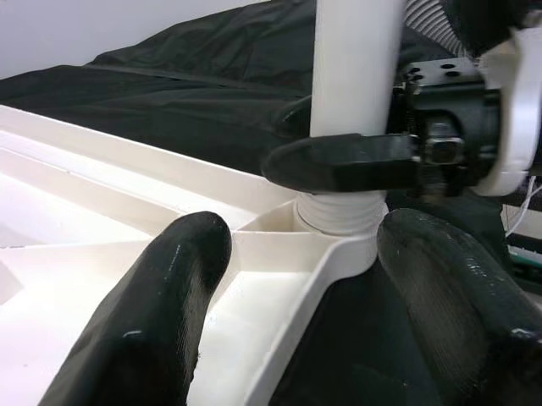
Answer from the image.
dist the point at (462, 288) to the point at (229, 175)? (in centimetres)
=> roughly 19.3 cm
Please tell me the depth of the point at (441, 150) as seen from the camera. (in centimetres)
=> roughly 14.3 cm
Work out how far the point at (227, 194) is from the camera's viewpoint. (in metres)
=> roughly 0.251 m
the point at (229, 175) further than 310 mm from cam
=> no
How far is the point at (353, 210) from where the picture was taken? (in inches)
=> roughly 7.2 in
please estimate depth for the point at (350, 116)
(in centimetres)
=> roughly 16.3 cm
